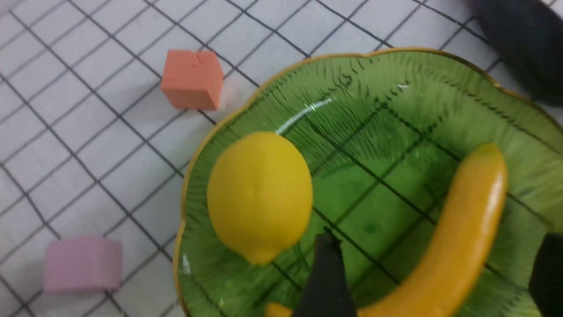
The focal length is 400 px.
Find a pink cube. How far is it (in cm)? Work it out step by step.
Location: (81, 264)
Edges: (81, 236), (83, 291)
Size in the image = sqrt((83 - 81)^2 + (291 - 236)^2) = 55 px
Real size ≈ 3.5 cm
Depth = focal length * real size / size in the image = 400 * 3.5 / 55 = 25.5 cm
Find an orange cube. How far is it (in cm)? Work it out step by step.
Location: (192, 79)
Edges: (161, 78), (223, 81)
Size in the image = sqrt((223 - 161)^2 + (81 - 78)^2) = 62 px
Real size ≈ 4.6 cm
Depth = focal length * real size / size in the image = 400 * 4.6 / 62 = 29.7 cm
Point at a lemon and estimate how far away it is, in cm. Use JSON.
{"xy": [259, 194], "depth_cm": 22.6}
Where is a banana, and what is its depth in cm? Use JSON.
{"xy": [466, 237], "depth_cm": 22.7}
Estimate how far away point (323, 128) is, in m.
0.288
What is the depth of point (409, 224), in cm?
25.9
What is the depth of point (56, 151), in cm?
31.7
